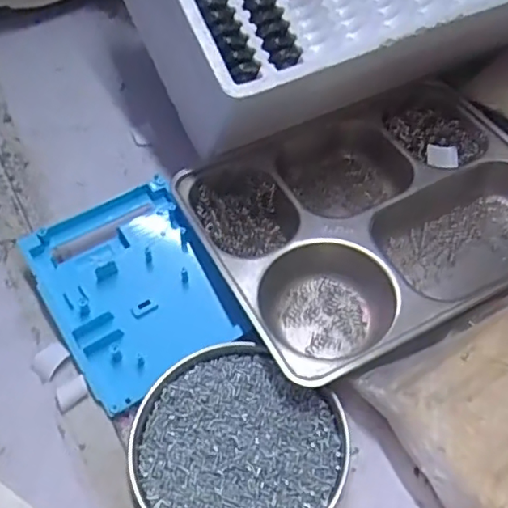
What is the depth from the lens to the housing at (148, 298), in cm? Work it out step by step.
Opposite edges: (32, 232), (133, 409)
Physical span across the view ≈ 15.5 cm
Span in pixels = √((133 - 32)² + (409 - 232)²) = 204 px
Focal length ≈ 580 px
Distance = focal length × physical span / span in pixels = 580 × 15.5 / 204 = 44.1 cm
